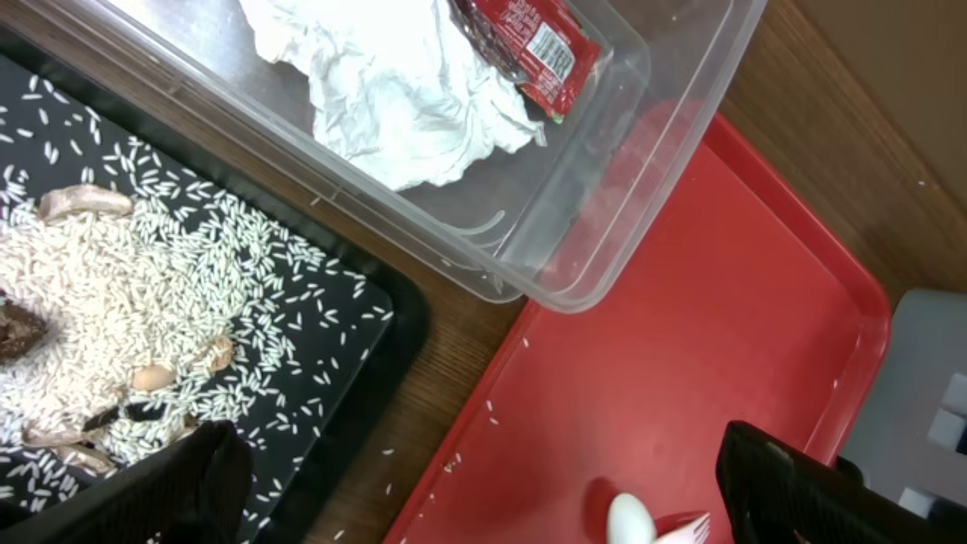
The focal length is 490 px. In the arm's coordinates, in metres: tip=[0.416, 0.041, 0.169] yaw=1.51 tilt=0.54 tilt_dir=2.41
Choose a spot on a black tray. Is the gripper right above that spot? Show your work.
Black tray: pixel (373, 354)
Going straight down, the gripper lands at: (365, 322)
Offset right in the image ≈ 0.004 m
Offset up in the image ≈ -0.018 m
Image right, in the arm's axes = (cos(yaw), sin(yaw)) = (cos(1.51), sin(1.51)) = (0.061, 0.998)
Image up, in the arm's axes = (-sin(yaw), cos(yaw)) = (-0.998, 0.061)
Move = offset right · image right + offset up · image up = 0.004 · (0.061, 0.998) + (-0.018) · (-0.998, 0.061) = (0.018, 0.003) m
Target = tip + move = (0.416, 0.041) + (0.018, 0.003) = (0.434, 0.044) m
Distance to move = √(0.018² + 0.003²) = 0.018 m
Lined up (within 0.02 m)? 0.018 < 0.02, so yes
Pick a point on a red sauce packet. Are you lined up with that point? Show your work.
Red sauce packet: pixel (555, 52)
Going straight down, the gripper lands at: (365, 322)
Offset right in the image ≈ 0.100 m
Offset up in the image ≈ 0.149 m
Image right, in the arm's axes = (cos(yaw), sin(yaw)) = (cos(1.51), sin(1.51)) = (0.061, 0.998)
Image up, in the arm's axes = (-sin(yaw), cos(yaw)) = (-0.998, 0.061)
Move = offset right · image right + offset up · image up = 0.100 · (0.061, 0.998) + 0.149 · (-0.998, 0.061) = (-0.143, 0.109) m
Target = tip + move = (0.416, 0.041) + (-0.143, 0.109) = (0.273, 0.150) m
Distance to move = √((-0.143)² + 0.109²) = 0.180 m
Lined up (within 0.02 m)? 0.180 ≥ 0.02, so no
